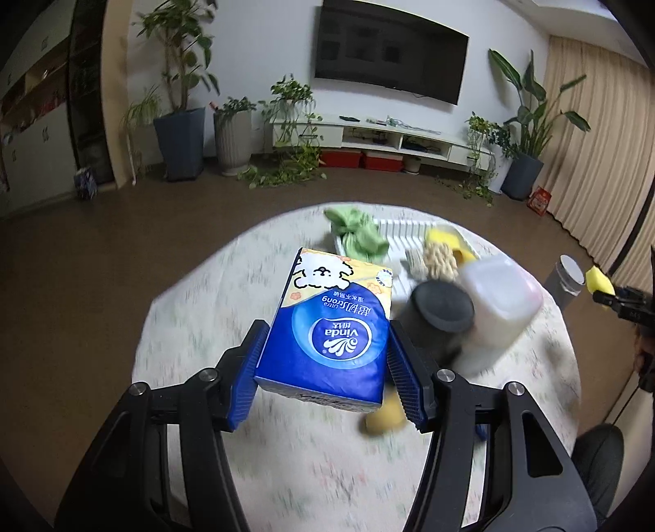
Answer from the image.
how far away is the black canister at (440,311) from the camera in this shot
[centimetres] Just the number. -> 20
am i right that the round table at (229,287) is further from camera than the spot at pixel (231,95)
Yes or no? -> No.
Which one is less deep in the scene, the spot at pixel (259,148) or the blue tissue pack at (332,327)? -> blue tissue pack at (332,327)
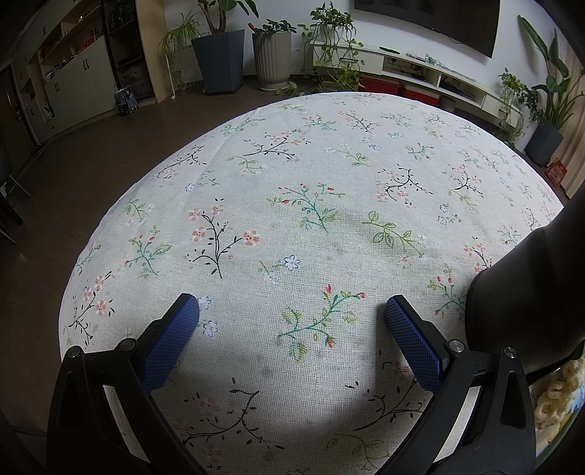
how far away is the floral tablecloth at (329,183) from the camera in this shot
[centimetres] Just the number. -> 17
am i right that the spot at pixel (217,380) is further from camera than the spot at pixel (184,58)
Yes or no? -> No.
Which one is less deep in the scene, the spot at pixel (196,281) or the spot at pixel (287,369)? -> spot at pixel (287,369)
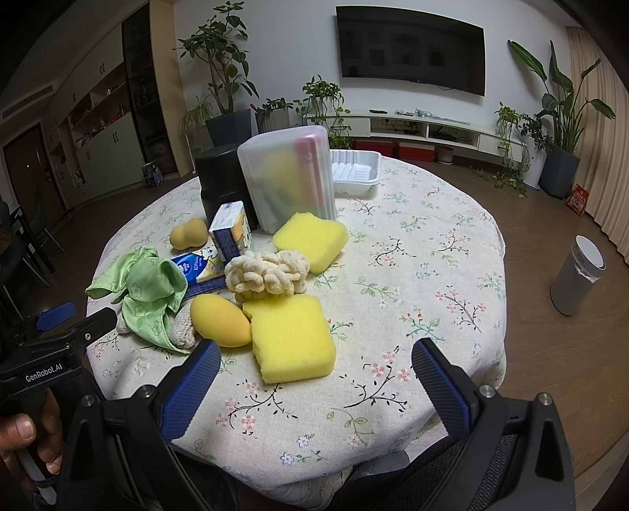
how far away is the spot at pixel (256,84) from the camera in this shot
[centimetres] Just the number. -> 165
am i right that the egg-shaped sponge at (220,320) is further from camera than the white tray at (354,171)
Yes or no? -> No.
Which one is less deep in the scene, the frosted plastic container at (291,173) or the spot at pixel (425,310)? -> spot at pixel (425,310)
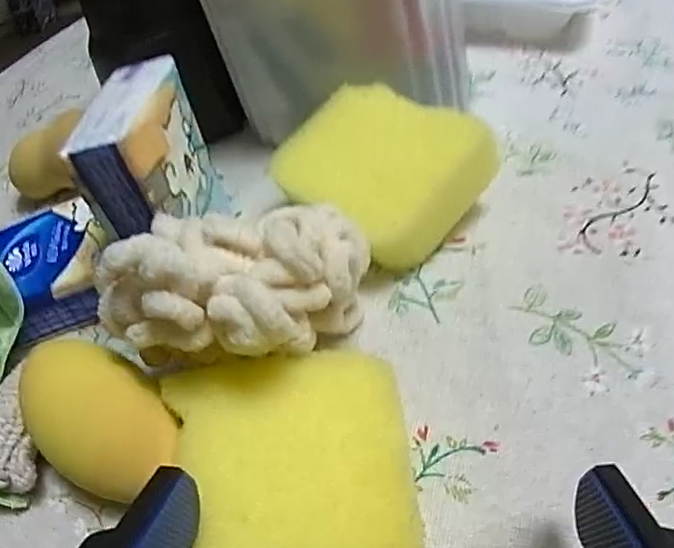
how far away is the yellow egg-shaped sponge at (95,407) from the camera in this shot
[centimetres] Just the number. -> 14
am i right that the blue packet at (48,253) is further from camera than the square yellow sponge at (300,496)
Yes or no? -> Yes.
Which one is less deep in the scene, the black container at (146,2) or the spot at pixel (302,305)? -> spot at pixel (302,305)
